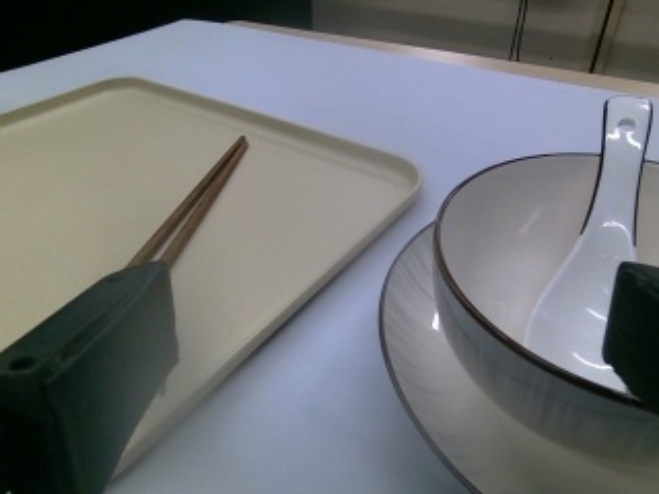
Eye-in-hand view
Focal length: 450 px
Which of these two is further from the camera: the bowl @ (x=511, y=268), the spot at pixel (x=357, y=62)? spot at pixel (x=357, y=62)
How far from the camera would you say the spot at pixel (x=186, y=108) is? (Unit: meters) 0.425
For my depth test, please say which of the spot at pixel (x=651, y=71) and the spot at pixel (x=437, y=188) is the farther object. spot at pixel (x=651, y=71)
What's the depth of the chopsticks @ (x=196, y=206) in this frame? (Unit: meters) 0.296
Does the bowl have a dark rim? Yes
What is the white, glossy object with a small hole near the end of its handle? A spoon
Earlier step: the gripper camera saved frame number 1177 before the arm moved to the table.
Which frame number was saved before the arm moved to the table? Frame 1177
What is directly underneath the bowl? A plate
